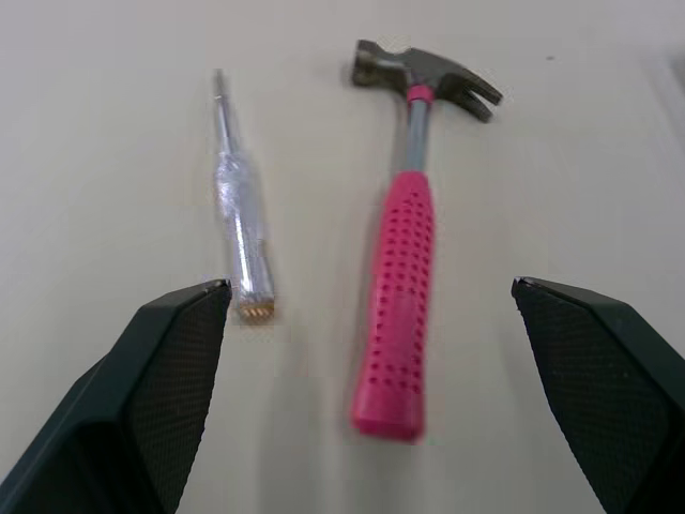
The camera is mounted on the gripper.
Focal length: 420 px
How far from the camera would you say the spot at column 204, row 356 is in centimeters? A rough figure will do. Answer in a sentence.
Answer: It's about 8 centimeters away.
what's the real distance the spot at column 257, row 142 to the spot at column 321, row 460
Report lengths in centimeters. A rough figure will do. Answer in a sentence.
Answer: They're about 12 centimeters apart.
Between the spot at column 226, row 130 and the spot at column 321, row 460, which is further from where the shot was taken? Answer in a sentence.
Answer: The spot at column 226, row 130 is the more distant one.
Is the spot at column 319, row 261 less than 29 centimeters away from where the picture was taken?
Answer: yes
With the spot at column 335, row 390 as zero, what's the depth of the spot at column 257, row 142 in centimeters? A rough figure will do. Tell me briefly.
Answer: By about 4 centimeters.
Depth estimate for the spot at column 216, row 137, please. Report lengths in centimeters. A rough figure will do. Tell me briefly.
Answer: About 18 centimeters.
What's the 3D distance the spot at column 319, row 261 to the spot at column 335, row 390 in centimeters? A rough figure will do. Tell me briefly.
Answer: Roughly 5 centimeters.
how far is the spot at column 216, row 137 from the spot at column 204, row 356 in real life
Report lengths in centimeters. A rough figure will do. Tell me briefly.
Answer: Just about 12 centimeters.
